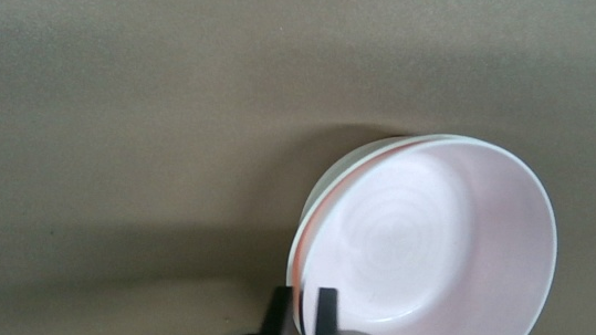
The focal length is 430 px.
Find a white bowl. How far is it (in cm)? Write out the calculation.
Location: (430, 232)
Edge pixels: (296, 236), (553, 268)
Size in pixels = √((553 - 296)² + (268 - 236)²) = 259 px
Physical size ≈ 11.4 cm
Distance = focal length · physical size / size in pixels = 430 · 11.4 / 259 = 18.9 cm
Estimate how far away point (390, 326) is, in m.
0.211
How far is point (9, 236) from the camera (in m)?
0.182
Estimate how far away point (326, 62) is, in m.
0.190
